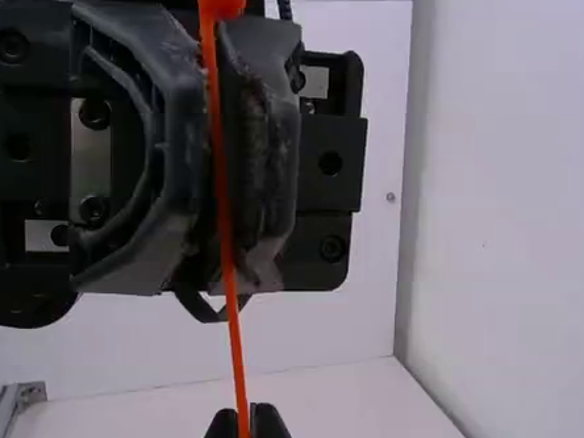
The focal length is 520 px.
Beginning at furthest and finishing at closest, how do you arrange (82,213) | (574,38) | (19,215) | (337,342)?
1. (337,342)
2. (574,38)
3. (19,215)
4. (82,213)

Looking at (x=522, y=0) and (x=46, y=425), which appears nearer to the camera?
(x=522, y=0)

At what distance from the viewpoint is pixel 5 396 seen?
751mm

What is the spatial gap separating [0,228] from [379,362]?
894mm

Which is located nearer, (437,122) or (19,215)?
(19,215)

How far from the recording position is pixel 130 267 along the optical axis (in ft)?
0.311

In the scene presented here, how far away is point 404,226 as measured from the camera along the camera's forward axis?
35.69 inches

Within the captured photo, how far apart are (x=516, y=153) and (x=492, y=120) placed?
62 mm

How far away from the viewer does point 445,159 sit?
804mm

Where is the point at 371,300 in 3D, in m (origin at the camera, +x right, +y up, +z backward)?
(0.139, -0.145, -0.925)

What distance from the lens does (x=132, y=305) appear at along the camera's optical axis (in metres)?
0.802

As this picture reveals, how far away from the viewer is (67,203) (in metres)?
0.128

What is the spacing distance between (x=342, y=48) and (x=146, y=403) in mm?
633

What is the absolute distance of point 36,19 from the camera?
11.4 cm

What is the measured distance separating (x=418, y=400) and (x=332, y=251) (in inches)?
30.65

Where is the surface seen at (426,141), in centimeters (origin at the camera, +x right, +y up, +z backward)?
(21.1, 12.2, -84.6)

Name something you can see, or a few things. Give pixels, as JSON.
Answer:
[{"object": "strap", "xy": [232, 318]}]

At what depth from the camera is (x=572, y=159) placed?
1.906 ft
